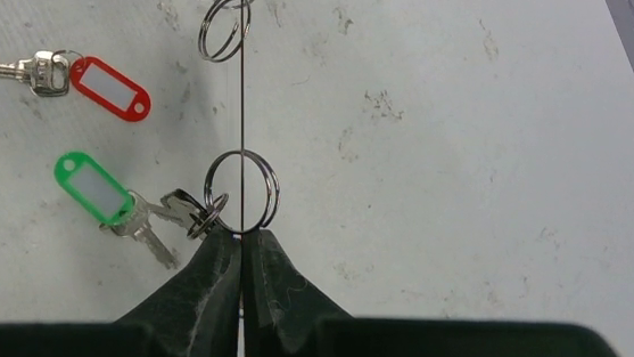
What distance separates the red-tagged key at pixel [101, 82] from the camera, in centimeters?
It's 28.1 centimeters away.
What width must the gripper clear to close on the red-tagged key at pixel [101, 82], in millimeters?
Somewhere near 21 millimeters.
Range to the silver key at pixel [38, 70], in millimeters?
Its depth is about 264 millimeters.
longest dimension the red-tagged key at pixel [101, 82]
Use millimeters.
49 millimeters.
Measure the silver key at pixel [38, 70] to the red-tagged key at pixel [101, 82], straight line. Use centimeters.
It comes to 3.4 centimeters.
